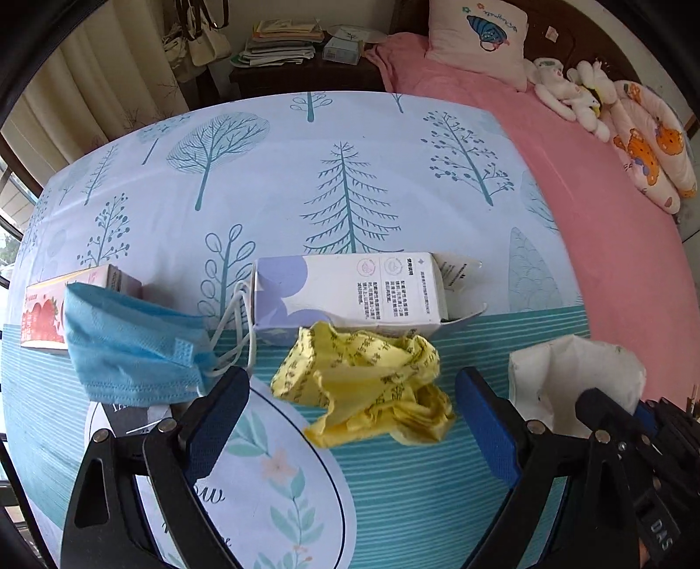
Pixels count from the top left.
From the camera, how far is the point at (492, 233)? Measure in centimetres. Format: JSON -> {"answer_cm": 17.6}
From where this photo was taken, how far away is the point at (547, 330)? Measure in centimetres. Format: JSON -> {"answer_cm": 15.5}
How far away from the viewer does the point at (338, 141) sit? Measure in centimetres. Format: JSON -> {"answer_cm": 19.6}
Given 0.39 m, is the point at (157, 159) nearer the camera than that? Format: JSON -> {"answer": true}
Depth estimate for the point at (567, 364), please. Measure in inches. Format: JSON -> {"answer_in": 3.7}
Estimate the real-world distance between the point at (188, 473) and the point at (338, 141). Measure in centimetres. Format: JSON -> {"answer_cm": 23.1}
